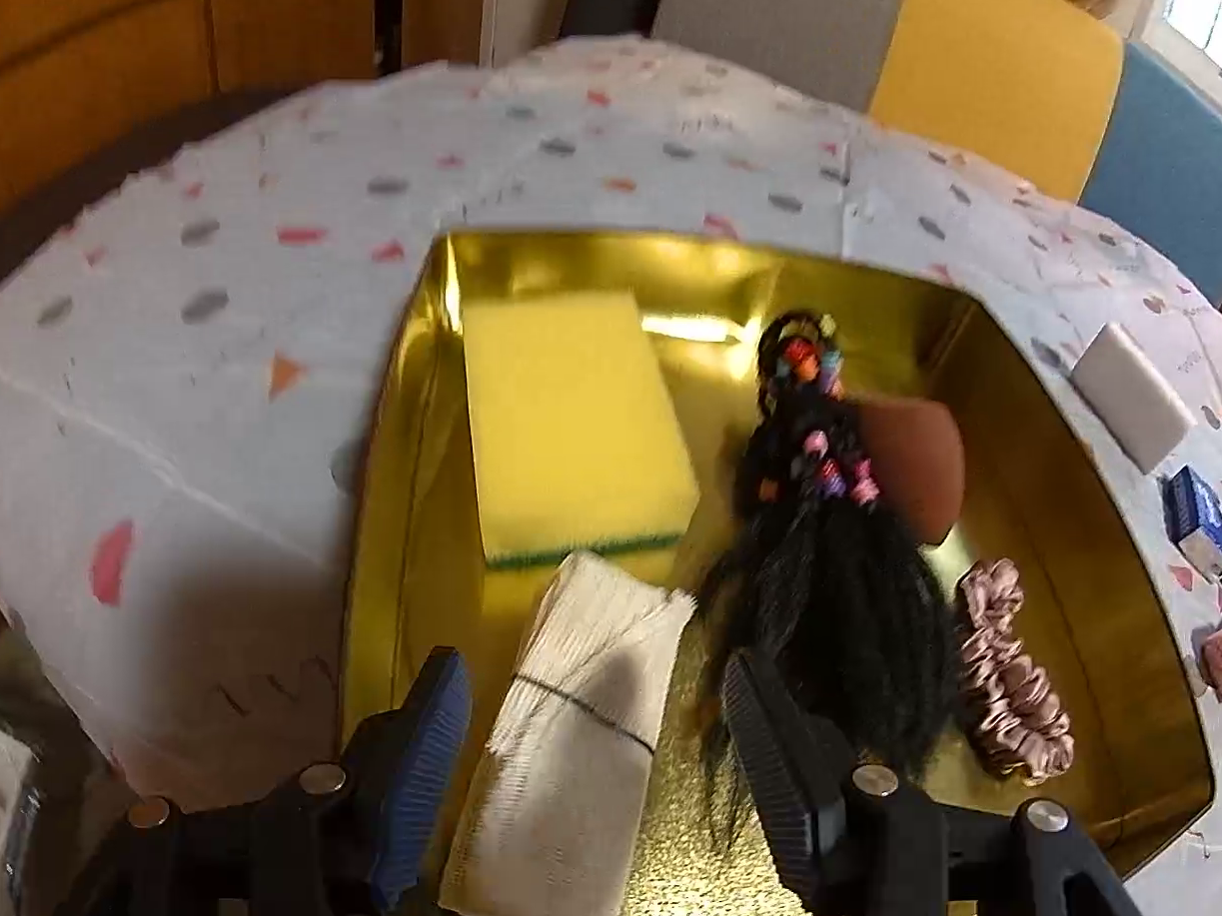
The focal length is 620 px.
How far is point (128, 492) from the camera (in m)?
0.201
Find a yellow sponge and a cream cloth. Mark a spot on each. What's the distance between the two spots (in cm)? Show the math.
Yellow sponge: pixel (580, 458), depth: about 19.7 cm
Cream cloth: pixel (541, 855), depth: about 12.1 cm
Difference in the image plane: about 9.3 cm
Depth difference = 19.7 - 12.1 = 7.6 cm
Straight-line distance = sqrt(difference in the image plane^2 + depth difference^2) = sqrt(9.3^2 + 7.6^2) = 12.0 cm
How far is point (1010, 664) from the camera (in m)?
0.183
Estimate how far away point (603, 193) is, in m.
0.380
